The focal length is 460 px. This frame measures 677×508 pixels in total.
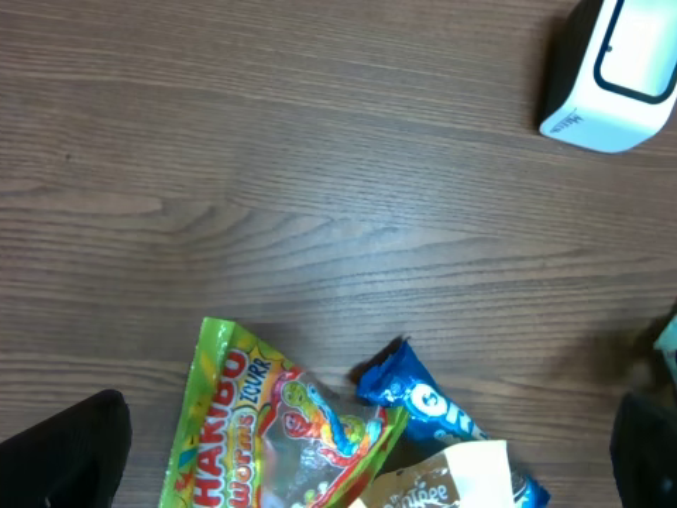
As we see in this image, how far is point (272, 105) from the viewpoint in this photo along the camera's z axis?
1.236 ft

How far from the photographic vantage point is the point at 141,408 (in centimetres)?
35.4

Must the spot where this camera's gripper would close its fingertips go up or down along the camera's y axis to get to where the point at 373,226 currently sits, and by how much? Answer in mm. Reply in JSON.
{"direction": "up", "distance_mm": 57}

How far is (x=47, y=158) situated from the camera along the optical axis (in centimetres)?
35.3

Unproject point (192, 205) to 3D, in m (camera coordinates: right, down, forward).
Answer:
(-0.114, -0.038, 0.365)

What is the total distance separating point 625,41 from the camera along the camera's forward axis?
1.105 feet

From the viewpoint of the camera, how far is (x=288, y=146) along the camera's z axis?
1.236 feet

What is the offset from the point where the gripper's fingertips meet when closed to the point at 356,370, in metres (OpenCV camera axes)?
(0.010, 0.061, 0.280)

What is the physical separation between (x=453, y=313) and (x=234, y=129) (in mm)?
237

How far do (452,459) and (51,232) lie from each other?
0.343 metres

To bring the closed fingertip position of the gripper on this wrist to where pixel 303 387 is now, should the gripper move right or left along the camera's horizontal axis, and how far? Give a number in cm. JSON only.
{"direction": "left", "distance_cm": 2.9}

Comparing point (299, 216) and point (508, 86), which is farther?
point (508, 86)

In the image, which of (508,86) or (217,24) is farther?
(508,86)

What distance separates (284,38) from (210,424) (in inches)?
12.06

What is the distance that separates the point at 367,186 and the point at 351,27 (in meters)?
0.137

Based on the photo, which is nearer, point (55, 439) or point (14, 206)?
point (55, 439)

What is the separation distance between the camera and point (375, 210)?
0.383 meters

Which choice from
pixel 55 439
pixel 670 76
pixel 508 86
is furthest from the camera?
pixel 508 86

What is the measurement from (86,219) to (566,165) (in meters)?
0.406

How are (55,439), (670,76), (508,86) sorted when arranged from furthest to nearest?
(508,86) > (670,76) > (55,439)

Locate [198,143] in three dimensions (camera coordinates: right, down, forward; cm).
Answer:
(-11.0, -8.7, 36.8)

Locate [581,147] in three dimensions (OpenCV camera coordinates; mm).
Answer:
(226, -99, 411)

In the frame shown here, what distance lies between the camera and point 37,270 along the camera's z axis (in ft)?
1.145

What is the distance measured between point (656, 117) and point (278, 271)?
32.9 cm

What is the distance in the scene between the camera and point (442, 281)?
38.8 cm

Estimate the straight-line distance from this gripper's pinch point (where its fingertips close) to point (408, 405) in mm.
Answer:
266

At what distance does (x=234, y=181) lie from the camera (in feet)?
1.214
